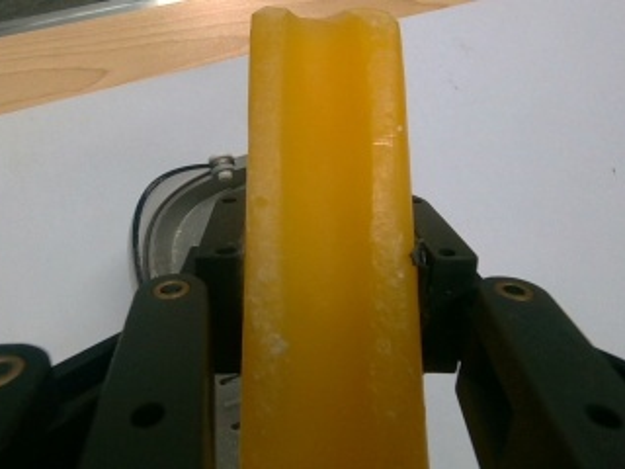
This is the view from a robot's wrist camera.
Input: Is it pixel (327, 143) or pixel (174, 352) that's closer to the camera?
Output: Pixel (174, 352).
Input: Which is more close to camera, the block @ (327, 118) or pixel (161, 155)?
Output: The block @ (327, 118).
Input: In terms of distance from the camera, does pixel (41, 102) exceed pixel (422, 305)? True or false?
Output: True.
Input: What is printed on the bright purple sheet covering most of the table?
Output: The sheet is white and looks blank.
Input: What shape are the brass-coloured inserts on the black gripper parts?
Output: Round, like rings
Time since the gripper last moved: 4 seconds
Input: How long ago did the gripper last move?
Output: The gripper last moved 4 seconds ago.
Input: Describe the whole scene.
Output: A long, grooved yellow-orange object stands out in the centre, between the black parts of a robotic gripper. Behind it are a curved metal piece with a black cable and a white surface. A strip of light wood runs along the top left.
